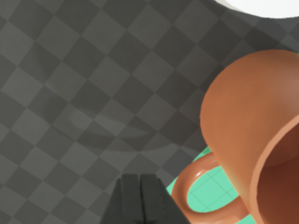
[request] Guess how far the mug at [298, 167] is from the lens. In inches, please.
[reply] ~9.4 in
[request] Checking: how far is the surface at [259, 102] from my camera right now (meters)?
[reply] ~0.170 m
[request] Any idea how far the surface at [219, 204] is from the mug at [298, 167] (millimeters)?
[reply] ~61 mm
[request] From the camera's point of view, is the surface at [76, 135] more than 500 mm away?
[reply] Nope
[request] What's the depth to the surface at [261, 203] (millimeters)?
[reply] ~202 mm
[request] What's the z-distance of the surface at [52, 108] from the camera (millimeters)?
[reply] ~217 mm
